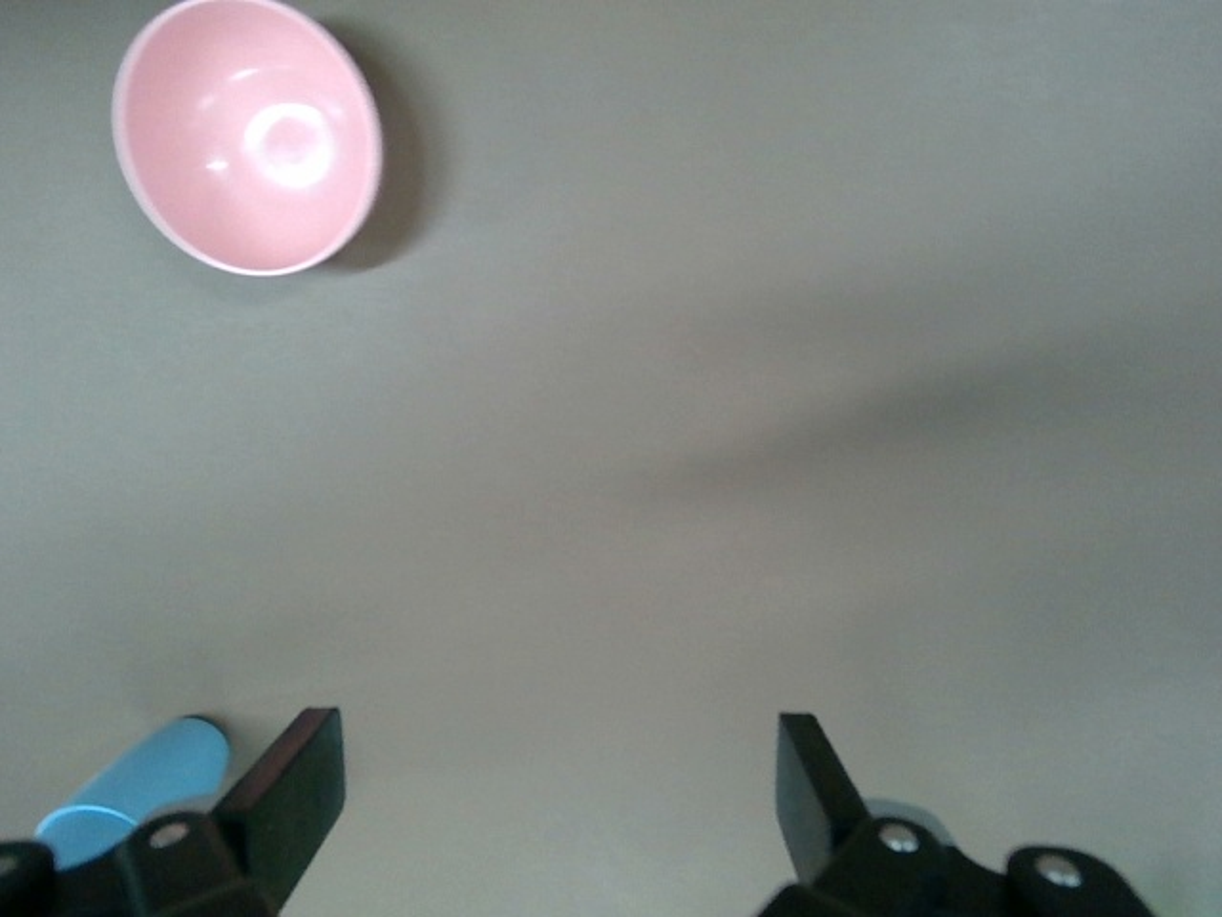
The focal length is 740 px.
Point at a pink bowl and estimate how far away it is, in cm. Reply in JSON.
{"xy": [243, 115], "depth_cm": 41.4}
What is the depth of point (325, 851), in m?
0.572
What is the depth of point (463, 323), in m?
0.456
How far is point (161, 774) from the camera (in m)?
0.487
